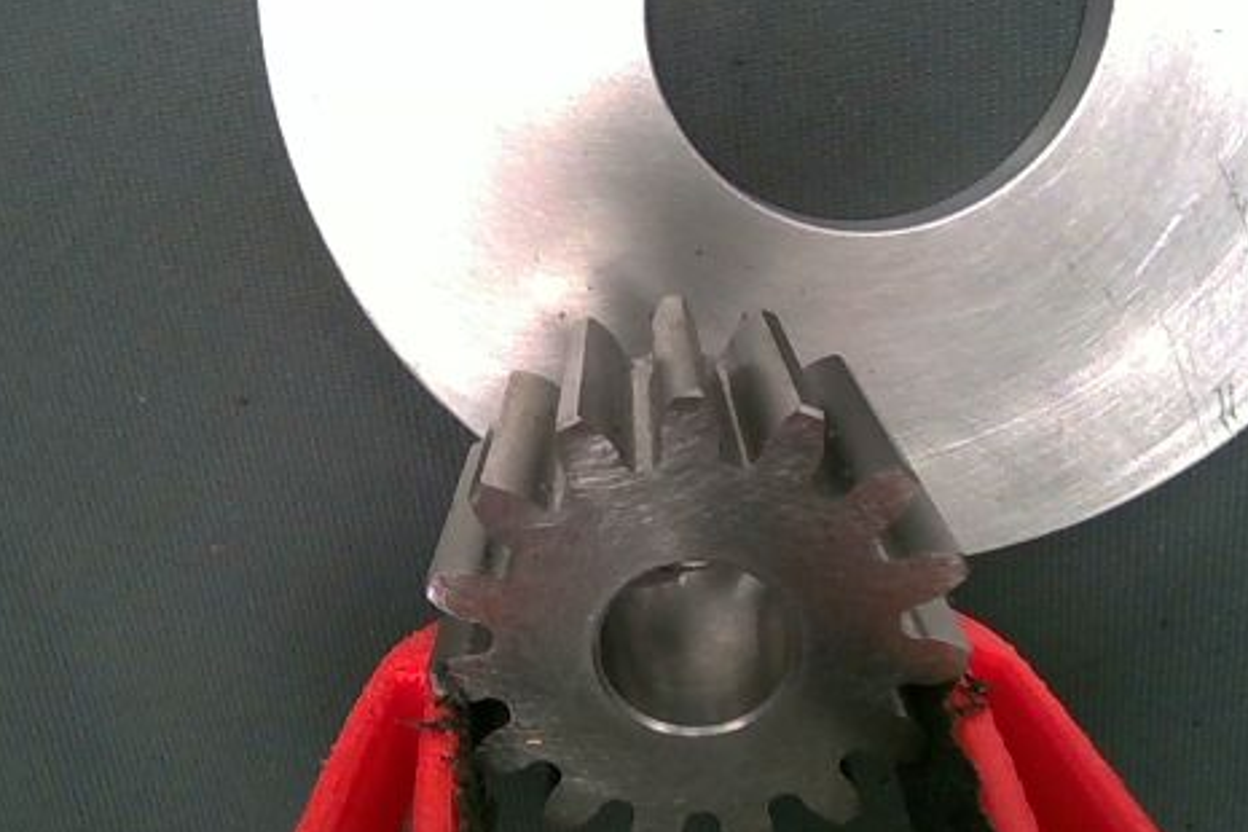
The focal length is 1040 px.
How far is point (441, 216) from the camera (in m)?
0.121
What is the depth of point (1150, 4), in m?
0.111
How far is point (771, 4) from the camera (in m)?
0.118
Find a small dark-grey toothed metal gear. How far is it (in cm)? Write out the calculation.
Pixel: (669, 656)
Edge pixels: (502, 705), (900, 456)
Apparent size = √((900 - 502)² + (705 - 456)²) = 469 px
Real size ≈ 3.5 cm
Depth = focal length × real size / apparent size = 1040 × 3.5 / 469 = 7.8 cm
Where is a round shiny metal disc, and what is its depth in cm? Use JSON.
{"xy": [1066, 331], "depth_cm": 12.3}
